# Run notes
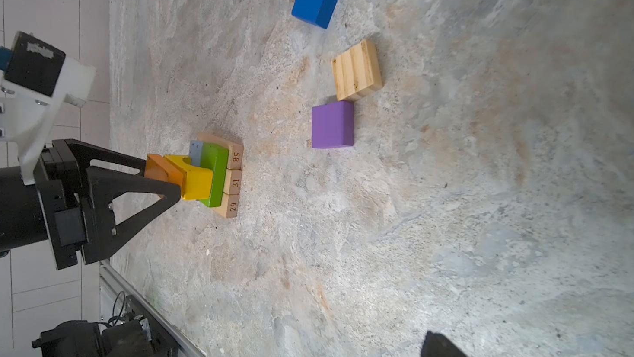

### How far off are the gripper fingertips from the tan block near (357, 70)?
0.172 m

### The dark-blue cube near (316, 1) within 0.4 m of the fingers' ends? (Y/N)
Y

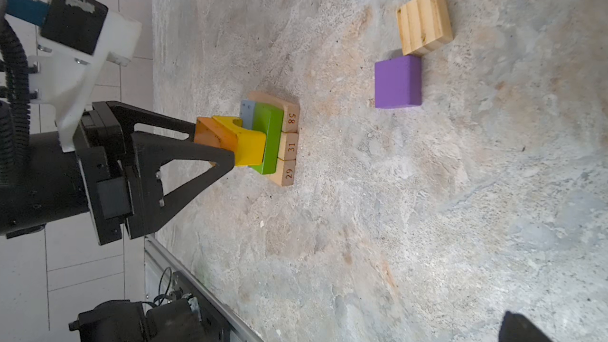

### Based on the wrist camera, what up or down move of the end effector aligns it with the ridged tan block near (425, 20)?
0.066 m up

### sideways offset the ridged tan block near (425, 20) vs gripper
0.050 m to the right

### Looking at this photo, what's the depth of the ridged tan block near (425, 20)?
0.198 m

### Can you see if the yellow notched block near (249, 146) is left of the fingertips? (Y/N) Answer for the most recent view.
Y

